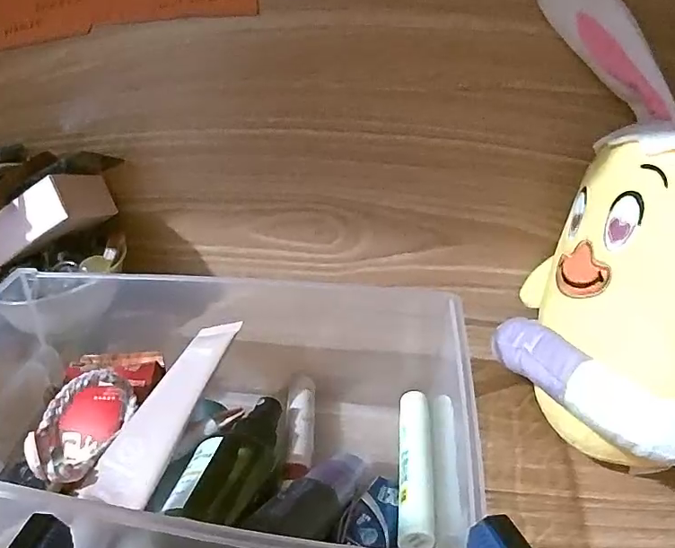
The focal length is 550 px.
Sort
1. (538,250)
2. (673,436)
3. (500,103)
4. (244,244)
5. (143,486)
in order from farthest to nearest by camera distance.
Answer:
(244,244), (538,250), (500,103), (143,486), (673,436)

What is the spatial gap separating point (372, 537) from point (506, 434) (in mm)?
119

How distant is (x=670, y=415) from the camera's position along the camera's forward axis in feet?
0.63

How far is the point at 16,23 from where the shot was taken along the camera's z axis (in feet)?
1.10

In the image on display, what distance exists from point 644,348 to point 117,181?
0.36 m

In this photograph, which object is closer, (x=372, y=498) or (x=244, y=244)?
(x=372, y=498)

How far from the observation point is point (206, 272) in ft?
1.34

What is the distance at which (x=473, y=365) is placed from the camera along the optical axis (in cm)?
35.2

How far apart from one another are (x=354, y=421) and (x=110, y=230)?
0.23 m

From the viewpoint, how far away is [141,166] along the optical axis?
38.0cm

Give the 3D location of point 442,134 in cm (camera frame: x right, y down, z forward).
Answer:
(6.7, -9.0, 34.3)

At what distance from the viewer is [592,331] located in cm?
23.4

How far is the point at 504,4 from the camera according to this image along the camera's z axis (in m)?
0.30

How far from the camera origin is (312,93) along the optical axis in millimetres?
343

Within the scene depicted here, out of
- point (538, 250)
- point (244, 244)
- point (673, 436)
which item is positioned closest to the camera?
point (673, 436)

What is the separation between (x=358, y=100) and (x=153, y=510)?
26.4 cm

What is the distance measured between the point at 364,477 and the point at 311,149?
0.700 ft

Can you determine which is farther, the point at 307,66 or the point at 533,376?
the point at 307,66

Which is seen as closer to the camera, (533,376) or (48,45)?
(533,376)

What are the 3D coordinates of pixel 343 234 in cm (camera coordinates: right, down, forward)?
(0.4, -2.7, 38.3)

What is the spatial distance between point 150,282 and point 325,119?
15.3cm

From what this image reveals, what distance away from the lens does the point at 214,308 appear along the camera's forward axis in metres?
0.29

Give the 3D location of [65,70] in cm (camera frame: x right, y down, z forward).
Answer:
(-18.9, -15.7, 35.2)
